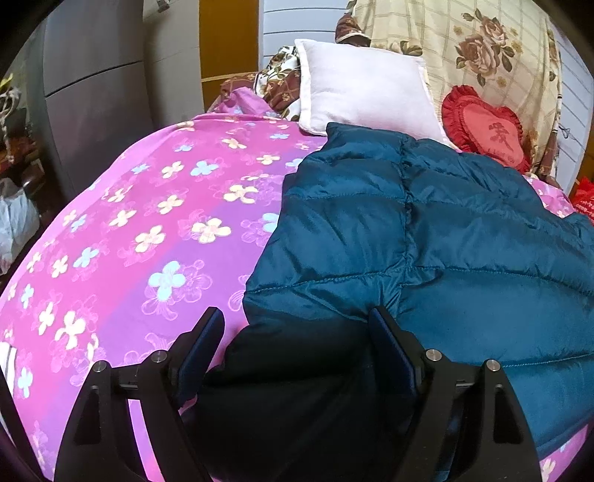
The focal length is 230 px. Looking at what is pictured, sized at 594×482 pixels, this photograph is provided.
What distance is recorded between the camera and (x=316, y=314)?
116 millimetres

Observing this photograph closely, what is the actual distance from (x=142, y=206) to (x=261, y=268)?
239 mm

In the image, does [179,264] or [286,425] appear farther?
[179,264]

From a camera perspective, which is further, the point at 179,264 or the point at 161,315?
the point at 179,264

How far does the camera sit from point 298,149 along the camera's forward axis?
1.239 feet

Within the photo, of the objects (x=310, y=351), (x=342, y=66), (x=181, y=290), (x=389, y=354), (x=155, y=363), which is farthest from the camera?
(x=342, y=66)

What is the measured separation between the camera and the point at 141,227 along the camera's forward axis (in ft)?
0.731

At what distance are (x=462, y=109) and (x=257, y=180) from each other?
2.613 ft

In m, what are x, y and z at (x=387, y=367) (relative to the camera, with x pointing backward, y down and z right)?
(-0.082, 0.050, 0.039)

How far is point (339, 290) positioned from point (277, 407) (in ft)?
0.223

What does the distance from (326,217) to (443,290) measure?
0.260 ft

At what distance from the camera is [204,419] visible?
3.31 inches

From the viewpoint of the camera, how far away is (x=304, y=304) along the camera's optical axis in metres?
0.116

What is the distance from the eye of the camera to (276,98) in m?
0.574

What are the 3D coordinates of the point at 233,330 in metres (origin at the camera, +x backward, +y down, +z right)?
(-0.147, 0.056, -0.044)

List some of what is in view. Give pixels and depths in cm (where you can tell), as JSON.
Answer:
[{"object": "red heart-shaped cushion", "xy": [486, 125]}, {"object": "pink flowered bedspread", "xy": [141, 222], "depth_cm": 22.9}, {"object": "cream floral cloth", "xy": [463, 48]}, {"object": "white pillow", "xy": [364, 96], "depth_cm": 43.4}, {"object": "grey cabinet", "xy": [97, 85]}, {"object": "teal quilted puffer jacket", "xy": [426, 230], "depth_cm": 12.5}]

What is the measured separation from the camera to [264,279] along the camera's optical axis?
120 mm

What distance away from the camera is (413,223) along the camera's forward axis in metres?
0.132
